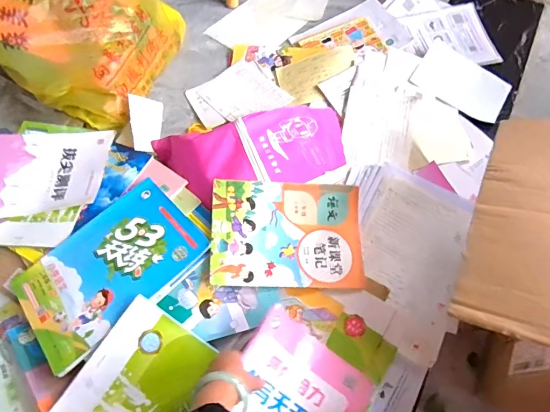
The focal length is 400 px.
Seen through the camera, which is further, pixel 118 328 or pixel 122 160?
pixel 122 160

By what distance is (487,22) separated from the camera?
1063 millimetres

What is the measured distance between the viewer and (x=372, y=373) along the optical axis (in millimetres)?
626

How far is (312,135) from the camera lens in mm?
777

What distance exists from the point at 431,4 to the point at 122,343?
1.076 m

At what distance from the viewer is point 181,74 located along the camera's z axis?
0.981 m

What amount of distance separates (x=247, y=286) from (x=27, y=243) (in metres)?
0.438

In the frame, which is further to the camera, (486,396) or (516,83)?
(516,83)

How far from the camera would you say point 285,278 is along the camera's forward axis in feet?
2.170

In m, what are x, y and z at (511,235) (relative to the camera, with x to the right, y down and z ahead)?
(0.269, 0.033, 0.461)

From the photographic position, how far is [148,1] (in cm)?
90.5

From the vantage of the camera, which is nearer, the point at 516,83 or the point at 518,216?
the point at 518,216

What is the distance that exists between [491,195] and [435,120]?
436 mm

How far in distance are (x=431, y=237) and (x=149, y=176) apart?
0.543m

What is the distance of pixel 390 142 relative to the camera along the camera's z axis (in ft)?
2.768

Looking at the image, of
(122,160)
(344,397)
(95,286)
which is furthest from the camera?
(122,160)

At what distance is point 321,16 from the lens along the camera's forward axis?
3.555 feet

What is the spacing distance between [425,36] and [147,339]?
951 mm

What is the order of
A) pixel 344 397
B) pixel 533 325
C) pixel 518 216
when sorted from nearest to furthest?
1. pixel 533 325
2. pixel 518 216
3. pixel 344 397

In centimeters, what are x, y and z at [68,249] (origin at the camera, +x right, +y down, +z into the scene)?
(-36.6, 7.7, 71.6)

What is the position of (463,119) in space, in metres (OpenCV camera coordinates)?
(0.425, -0.195, 0.913)

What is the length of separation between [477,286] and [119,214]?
23.16 inches

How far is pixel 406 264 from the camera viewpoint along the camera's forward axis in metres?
0.732
